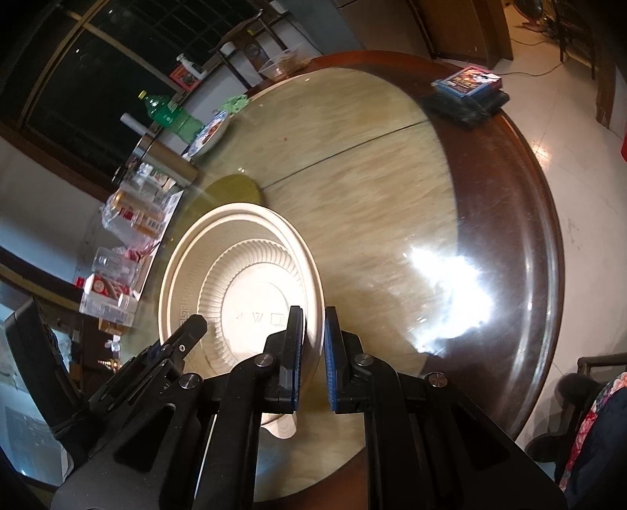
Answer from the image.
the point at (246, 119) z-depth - 58.3cm
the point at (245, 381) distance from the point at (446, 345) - 17.1cm
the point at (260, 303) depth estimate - 17.0cm
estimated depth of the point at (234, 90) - 129.6cm
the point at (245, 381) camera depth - 6.8cm
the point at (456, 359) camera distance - 16.0cm
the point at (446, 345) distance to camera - 17.0cm
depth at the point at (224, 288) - 18.5cm
